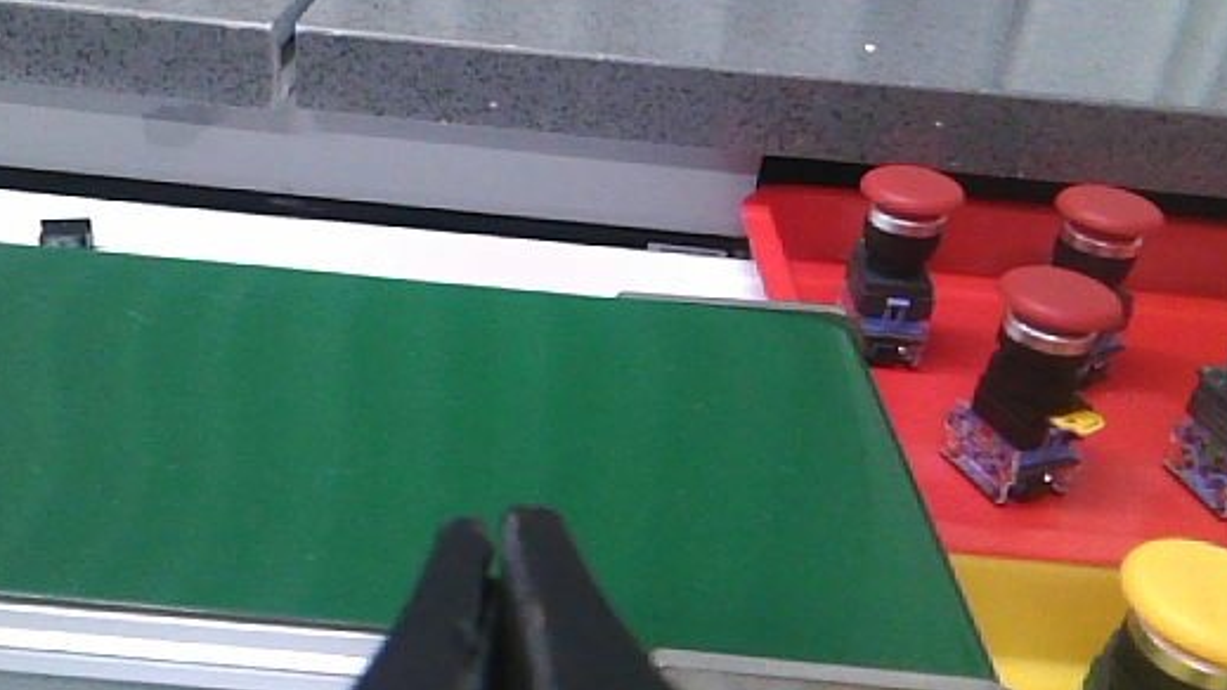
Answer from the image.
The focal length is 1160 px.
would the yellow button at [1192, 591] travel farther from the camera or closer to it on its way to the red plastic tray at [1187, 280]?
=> Farther.
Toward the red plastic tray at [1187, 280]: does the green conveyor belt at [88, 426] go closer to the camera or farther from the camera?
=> Farther.
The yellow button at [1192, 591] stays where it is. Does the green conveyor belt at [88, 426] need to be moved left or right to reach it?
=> Right.
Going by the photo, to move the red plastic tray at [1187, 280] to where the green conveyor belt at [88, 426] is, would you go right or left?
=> Left.
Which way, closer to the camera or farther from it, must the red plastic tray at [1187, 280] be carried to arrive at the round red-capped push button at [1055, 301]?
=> Closer.
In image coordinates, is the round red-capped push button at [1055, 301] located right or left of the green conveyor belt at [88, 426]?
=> Right.
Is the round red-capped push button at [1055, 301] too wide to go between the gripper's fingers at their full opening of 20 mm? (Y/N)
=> Y.
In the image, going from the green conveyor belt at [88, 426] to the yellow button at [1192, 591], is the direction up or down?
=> Down.
